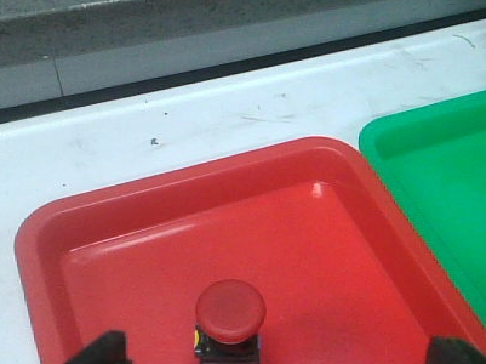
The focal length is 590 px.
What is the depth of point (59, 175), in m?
0.470
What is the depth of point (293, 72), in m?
0.576
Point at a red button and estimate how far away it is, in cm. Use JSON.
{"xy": [229, 308], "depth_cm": 32.2}
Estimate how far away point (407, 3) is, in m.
0.595
